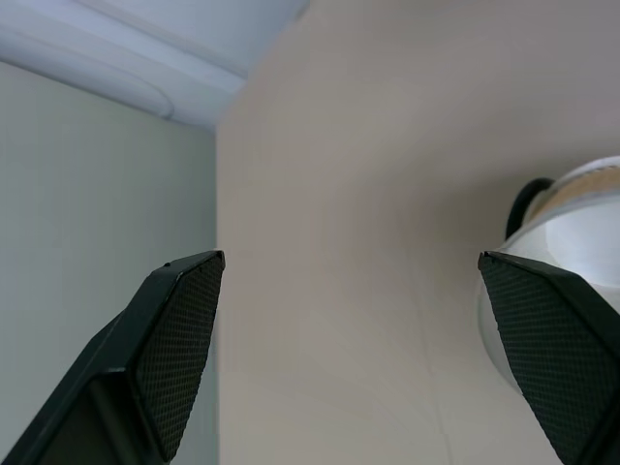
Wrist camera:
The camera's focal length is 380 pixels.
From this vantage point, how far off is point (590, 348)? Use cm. 6.2 centimetres
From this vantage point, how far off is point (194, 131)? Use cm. 82.0 centimetres
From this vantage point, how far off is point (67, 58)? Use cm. 64.9 centimetres
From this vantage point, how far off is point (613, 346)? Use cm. 5.8 centimetres
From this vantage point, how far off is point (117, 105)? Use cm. 74.5 centimetres
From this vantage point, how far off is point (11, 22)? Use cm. 58.3 centimetres
